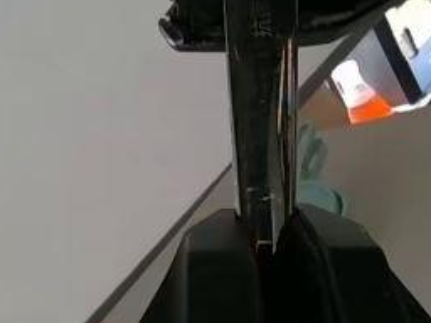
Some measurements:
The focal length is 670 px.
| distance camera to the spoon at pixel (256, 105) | 94 mm. |
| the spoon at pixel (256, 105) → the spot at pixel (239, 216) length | 17 mm. |
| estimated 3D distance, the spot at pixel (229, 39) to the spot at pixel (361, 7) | 19 mm. |
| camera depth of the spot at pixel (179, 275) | 79 mm. |
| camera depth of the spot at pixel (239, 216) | 99 mm. |
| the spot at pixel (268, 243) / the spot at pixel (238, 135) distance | 17 mm. |
